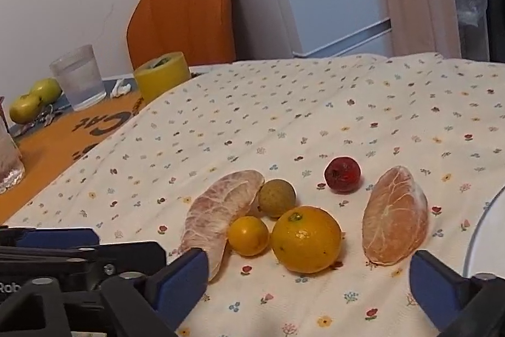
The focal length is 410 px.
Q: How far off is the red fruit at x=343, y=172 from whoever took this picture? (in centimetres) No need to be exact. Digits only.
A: 28
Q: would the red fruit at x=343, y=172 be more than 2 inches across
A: No.
